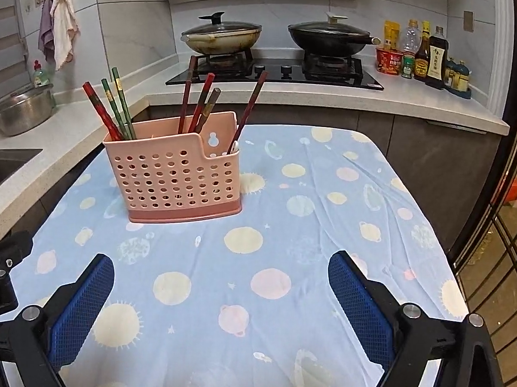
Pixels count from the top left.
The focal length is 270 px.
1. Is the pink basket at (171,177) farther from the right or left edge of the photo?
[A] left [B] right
B
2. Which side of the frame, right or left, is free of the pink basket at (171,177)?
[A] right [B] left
A
